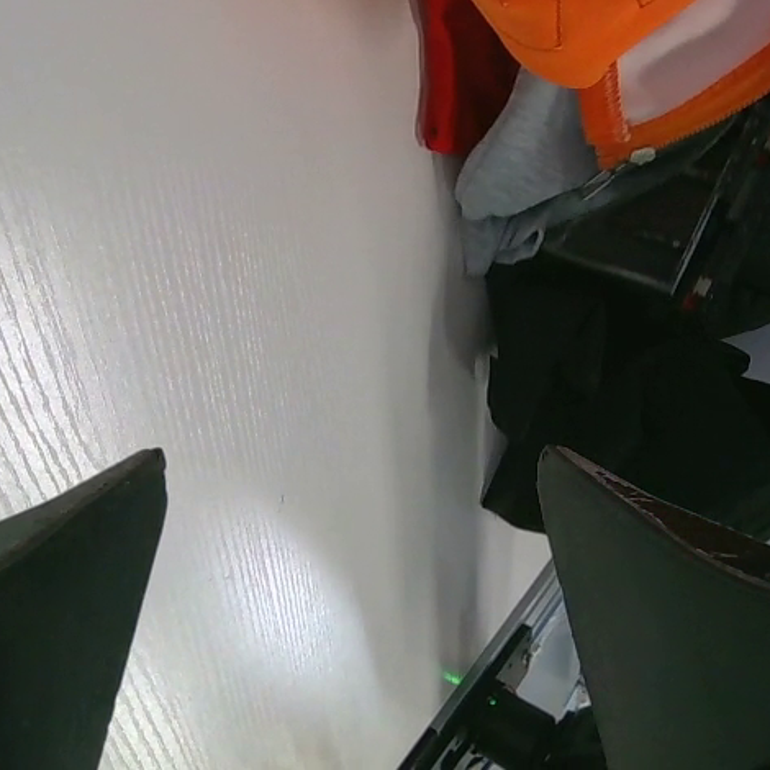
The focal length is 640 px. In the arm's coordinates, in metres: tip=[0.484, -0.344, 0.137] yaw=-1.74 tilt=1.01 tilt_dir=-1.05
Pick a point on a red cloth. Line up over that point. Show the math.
Red cloth: at (457, 66)
Going straight down, the gripper lands at: (90, 360)
Gap right in the image ≈ 0.221 m
Gap up in the image ≈ 0.114 m
Image right, in the arm's axes = (cos(yaw), sin(yaw)) = (cos(-1.74), sin(-1.74)) = (-0.168, -0.986)
Image up, in the arm's axes = (-sin(yaw), cos(yaw)) = (0.986, -0.168)
Move = gap right × image right + gap up × image up = 0.221 × (-0.168, -0.986) + 0.114 × (0.986, -0.168) = (0.075, -0.237) m
Target = tip + move = (0.484, -0.344) + (0.075, -0.237) = (0.559, -0.581) m
Distance to move = √(0.075² + (-0.237)²) = 0.249 m
Already lined up (within 0.02 m)? 0.249 ≥ 0.02, so no
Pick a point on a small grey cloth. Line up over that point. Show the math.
Small grey cloth: at (518, 159)
Going straight down, the gripper lands at: (90, 360)
Gap right in the image ≈ 0.218 m
Gap up in the image ≈ 0.066 m
Image right, in the arm's axes = (cos(yaw), sin(yaw)) = (cos(-1.74), sin(-1.74)) = (-0.168, -0.986)
Image up, in the arm's axes = (-sin(yaw), cos(yaw)) = (0.986, -0.168)
Move = gap right × image right + gap up × image up = 0.218 × (-0.168, -0.986) + 0.066 × (0.986, -0.168) = (0.028, -0.226) m
Target = tip + move = (0.484, -0.344) + (0.028, -0.226) = (0.512, -0.570) m
Distance to move = √(0.028² + (-0.226)²) = 0.228 m
Already lined up (within 0.02 m)? 0.228 ≥ 0.02, so no
